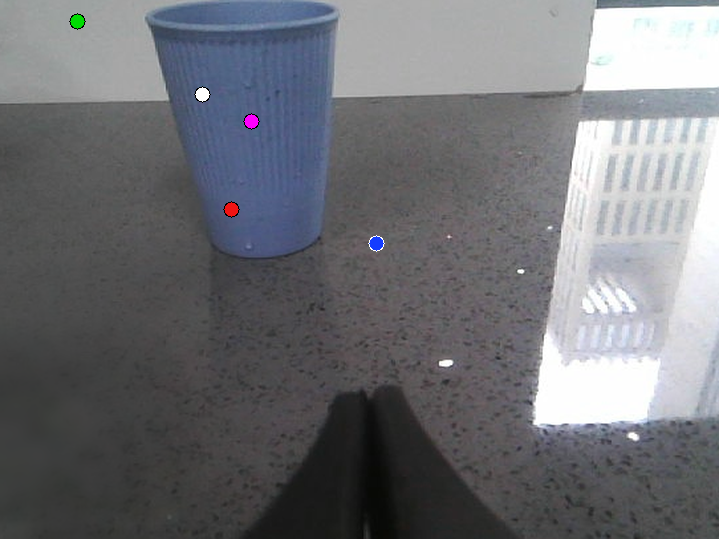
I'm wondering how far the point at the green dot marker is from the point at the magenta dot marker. My estimate is 0.348 metres.
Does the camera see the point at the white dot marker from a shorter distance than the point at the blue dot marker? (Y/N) Y
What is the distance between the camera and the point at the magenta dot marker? The point at the magenta dot marker sits about 0.261 metres away.
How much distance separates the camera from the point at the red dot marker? It's roughly 0.289 metres from the lens.
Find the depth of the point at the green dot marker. It's roughly 0.524 metres from the lens.
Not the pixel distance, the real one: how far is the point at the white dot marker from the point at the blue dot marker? That's roughly 0.109 metres.
